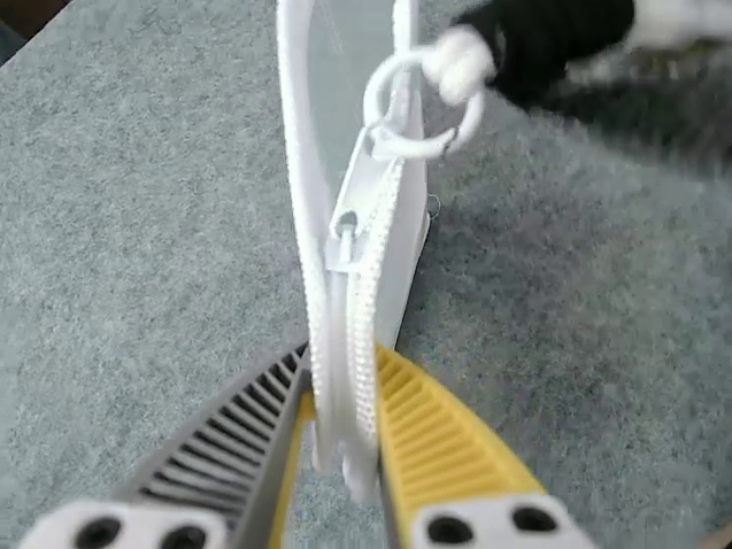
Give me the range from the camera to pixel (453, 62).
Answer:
I'd say 11.7 centimetres.
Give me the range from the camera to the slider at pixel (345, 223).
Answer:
I'd say 11.6 centimetres.
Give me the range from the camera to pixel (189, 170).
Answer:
I'd say 35.6 centimetres.
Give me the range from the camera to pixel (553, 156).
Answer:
I'd say 31.4 centimetres.
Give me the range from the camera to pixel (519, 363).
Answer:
I'd say 29.1 centimetres.
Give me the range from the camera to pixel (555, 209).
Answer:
I'd say 30.7 centimetres.
